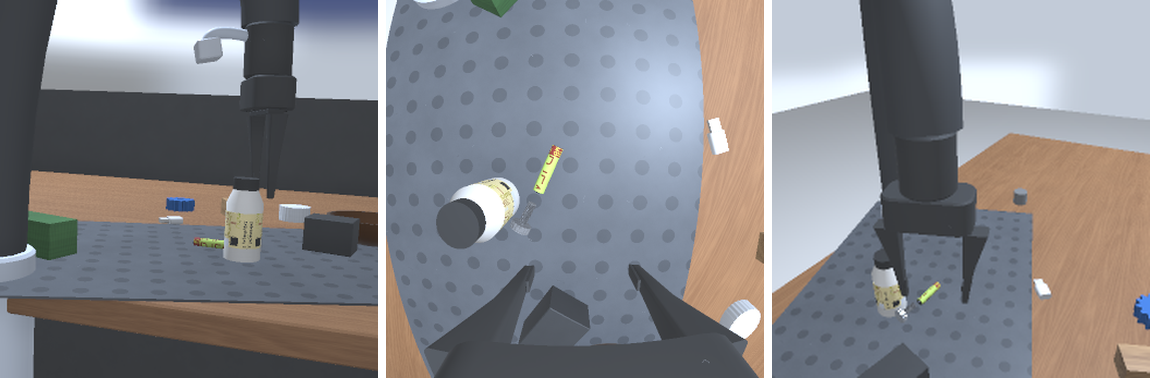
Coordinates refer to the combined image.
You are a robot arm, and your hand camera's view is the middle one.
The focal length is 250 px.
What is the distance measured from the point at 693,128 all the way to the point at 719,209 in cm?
9.1

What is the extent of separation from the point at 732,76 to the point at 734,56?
2.6cm

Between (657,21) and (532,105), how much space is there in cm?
15.7

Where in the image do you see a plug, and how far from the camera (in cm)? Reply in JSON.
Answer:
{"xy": [716, 137], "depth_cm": 21.6}

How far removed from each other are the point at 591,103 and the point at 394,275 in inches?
12.00

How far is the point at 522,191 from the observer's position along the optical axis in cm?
22.9

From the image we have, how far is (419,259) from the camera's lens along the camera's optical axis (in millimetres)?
237

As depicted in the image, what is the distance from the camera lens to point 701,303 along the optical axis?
0.252 meters

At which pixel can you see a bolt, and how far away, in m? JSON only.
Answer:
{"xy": [522, 222], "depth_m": 0.219}

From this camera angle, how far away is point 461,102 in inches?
8.51

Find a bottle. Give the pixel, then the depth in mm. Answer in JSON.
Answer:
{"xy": [476, 213], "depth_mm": 141}

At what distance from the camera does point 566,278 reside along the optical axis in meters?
0.241

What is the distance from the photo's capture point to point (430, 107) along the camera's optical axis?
0.707 ft

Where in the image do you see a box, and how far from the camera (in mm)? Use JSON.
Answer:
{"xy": [556, 321], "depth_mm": 202}

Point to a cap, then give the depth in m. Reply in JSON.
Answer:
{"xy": [741, 318], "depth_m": 0.230}

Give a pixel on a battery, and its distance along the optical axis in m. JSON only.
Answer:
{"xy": [547, 169], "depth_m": 0.216}

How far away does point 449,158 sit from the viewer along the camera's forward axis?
0.732 feet

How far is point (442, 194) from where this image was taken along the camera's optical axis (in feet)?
0.747

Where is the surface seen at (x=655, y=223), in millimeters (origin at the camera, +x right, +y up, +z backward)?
(80, -34, -235)

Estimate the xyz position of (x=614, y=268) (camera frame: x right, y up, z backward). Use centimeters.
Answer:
(4.0, -8.0, -24.1)
